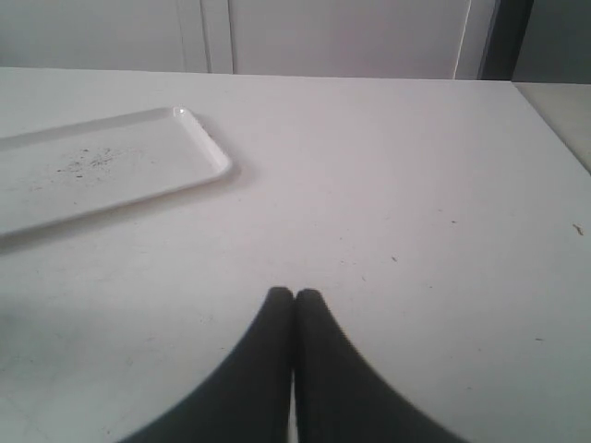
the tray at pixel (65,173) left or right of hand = left
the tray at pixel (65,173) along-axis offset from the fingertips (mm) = 360
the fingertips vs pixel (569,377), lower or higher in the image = higher
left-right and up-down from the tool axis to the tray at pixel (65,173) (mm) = 234 to the left, 66 down
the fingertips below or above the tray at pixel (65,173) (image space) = below
